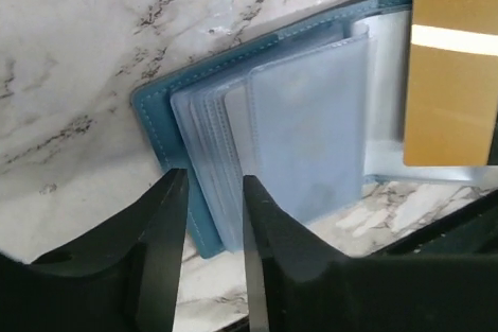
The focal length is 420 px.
The forward distance from the fingertips along the gripper's pointing direction to the tan credit card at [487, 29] is 4.6 cm.
The TCP must translate sideways to align with the blue card holder at [152, 100], by 2.1 cm to the left.
In camera coordinates, the blue card holder at [152, 100] has a depth of 14.7 cm.
The tan credit card lies to the gripper's right.
